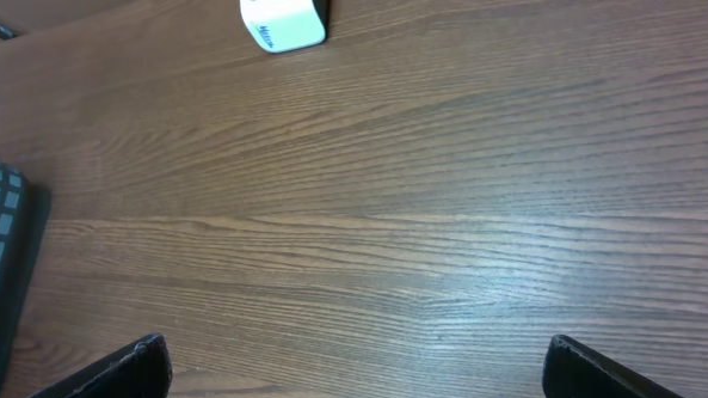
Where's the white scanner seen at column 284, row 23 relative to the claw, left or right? left
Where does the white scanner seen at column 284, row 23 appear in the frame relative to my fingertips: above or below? above
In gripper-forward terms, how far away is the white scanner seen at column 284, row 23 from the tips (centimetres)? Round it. approx. 41 centimetres
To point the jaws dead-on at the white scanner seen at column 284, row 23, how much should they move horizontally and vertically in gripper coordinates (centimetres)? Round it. left: 8 centimetres; up: 9 centimetres
